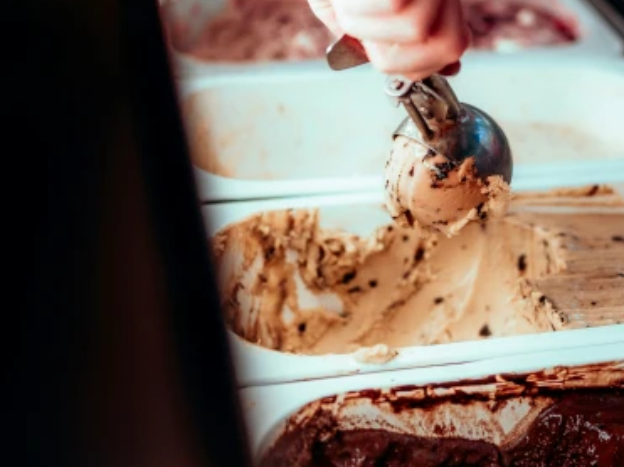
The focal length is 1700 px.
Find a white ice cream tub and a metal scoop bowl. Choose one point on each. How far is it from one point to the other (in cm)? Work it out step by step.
White ice cream tub: pixel (552, 348), depth ≈ 81.0 cm
Metal scoop bowl: pixel (451, 126), depth ≈ 75.1 cm
Offset across the image ≈ 11.6 cm
Depth offset = 81.0 − 75.1 = 5.9 cm
Total distance = √(offset across the image² + depth offset²) = √(11.6² + 5.9²) = 13.0 cm
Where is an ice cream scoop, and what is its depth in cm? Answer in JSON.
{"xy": [436, 123], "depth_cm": 74.6}
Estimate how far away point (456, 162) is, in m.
0.755
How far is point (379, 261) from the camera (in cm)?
94.2
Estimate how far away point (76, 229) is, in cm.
59.2
